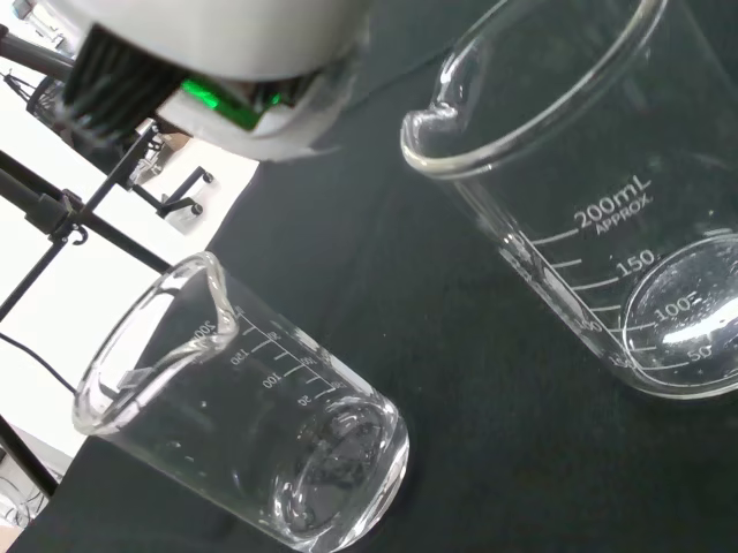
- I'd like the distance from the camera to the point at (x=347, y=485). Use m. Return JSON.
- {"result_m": 0.246}
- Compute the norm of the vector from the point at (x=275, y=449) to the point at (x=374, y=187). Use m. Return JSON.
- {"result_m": 0.242}
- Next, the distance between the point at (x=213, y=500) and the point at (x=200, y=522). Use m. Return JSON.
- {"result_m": 0.102}
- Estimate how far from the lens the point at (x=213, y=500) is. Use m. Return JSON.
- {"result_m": 0.233}
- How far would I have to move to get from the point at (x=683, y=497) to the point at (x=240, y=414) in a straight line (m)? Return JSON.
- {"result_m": 0.128}
